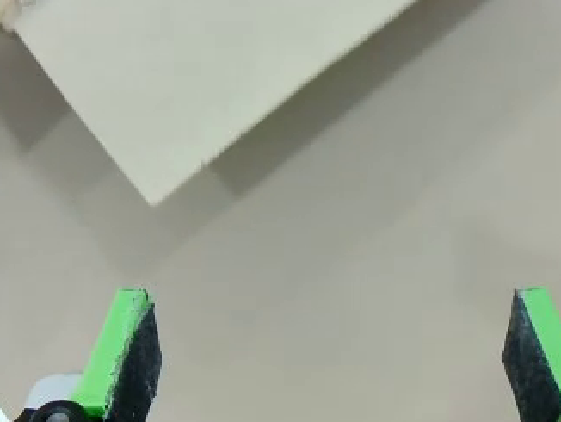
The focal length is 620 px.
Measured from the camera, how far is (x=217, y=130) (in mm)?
306

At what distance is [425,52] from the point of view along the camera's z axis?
15.36 inches

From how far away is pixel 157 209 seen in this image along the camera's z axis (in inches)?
15.84

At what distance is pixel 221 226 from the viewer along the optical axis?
0.398 meters

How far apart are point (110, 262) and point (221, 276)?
0.075m

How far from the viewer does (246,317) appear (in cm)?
39.6

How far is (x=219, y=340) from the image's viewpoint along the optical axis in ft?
1.307

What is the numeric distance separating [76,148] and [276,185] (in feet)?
0.457

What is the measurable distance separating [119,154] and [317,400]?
0.201m

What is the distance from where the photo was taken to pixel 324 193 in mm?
393

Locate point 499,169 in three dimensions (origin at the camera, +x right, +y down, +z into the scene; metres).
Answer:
(0.141, -0.026, 0.385)

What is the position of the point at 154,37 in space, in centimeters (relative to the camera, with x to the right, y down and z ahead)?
(-6.6, -8.8, 30.9)

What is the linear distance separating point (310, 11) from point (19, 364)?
30.8 centimetres

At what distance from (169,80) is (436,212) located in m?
0.187

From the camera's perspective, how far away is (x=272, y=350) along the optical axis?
39.5cm

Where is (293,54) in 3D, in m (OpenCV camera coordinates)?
(0.006, -0.078, 0.303)

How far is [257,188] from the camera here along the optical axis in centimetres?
39.6

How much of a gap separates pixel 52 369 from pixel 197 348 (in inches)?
4.14
